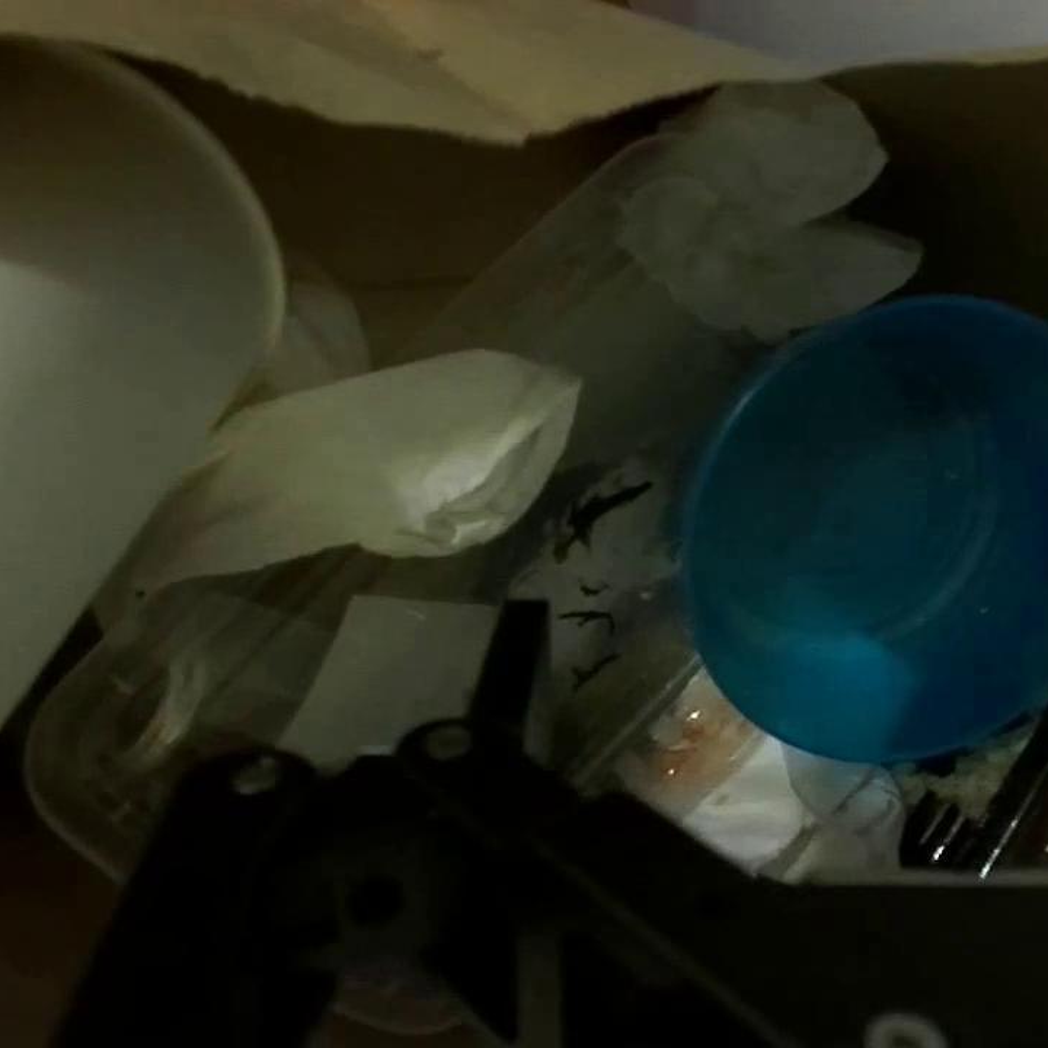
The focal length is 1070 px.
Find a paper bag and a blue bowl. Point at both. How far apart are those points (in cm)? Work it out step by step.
Paper bag: at (537, 79), depth ≈ 17.6 cm
Blue bowl: at (910, 532), depth ≈ 31.3 cm
Difference across the image ≈ 12.3 cm
Depth difference = 31.3 - 17.6 = 13.7 cm
Distance = √(difference across the image² + depth difference²) = √(12.3² + 13.7²) = 18.4 cm
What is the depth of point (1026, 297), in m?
0.293
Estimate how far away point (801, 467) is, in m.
0.298
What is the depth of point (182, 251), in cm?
17.9
